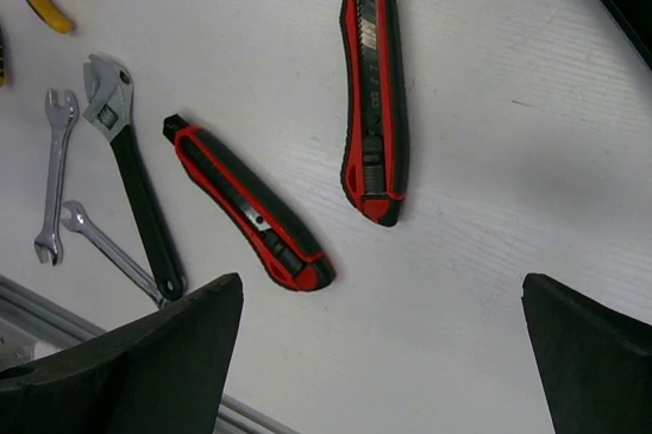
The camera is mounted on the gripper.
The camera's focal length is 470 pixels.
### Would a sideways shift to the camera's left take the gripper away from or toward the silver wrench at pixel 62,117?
Toward

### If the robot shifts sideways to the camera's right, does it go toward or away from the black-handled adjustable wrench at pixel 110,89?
Away from

